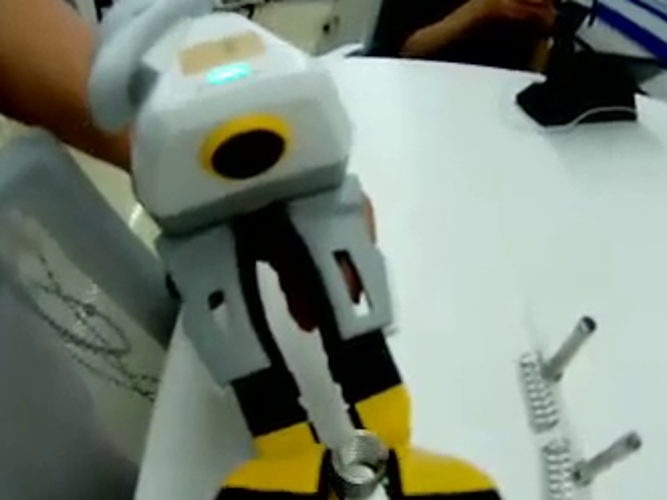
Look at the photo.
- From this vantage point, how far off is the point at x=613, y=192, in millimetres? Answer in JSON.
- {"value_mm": 391}
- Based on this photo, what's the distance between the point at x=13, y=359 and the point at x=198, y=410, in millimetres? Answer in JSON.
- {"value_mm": 124}
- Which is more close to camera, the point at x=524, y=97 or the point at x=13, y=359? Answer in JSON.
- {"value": "point at x=13, y=359"}
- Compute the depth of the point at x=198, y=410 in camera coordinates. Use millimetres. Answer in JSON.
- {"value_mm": 237}
